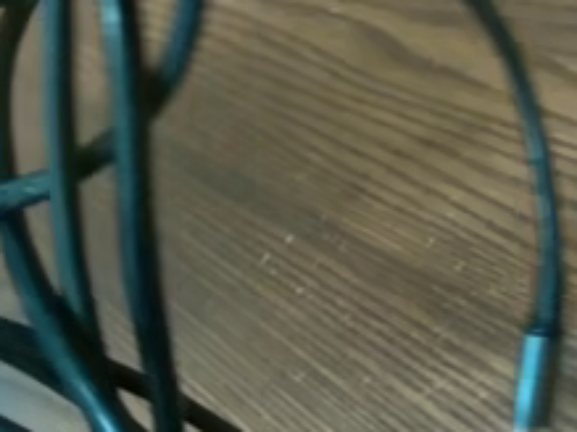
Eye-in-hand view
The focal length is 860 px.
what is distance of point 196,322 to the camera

Maybe 11.9 inches.

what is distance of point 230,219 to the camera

Maybe 12.2 inches.

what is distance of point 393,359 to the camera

Maybe 9.9 inches.

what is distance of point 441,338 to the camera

Maybe 9.6 inches.

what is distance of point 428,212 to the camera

Maybe 10.3 inches.

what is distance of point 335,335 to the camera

Maybe 10.5 inches.

